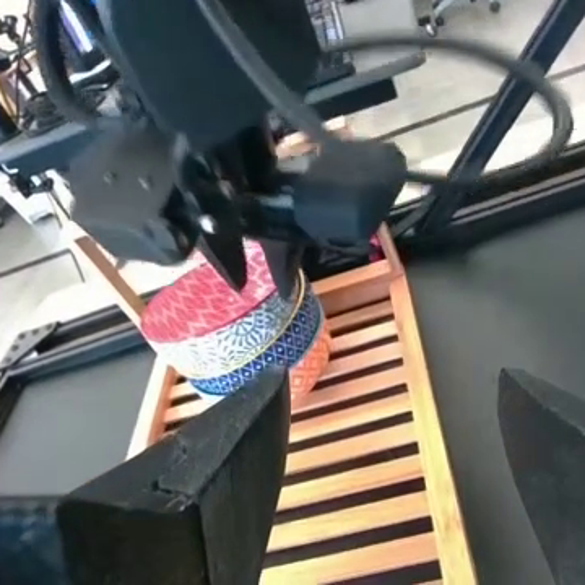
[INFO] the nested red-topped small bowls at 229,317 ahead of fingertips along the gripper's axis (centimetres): 21.8
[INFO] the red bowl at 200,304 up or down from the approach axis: down
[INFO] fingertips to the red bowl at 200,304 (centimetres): 28.3
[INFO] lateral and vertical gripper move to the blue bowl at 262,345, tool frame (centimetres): left 6.8 / down 9.5
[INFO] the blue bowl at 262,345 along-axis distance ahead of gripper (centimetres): 22.5
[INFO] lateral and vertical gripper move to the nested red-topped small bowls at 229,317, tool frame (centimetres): left 8.7 / down 7.3
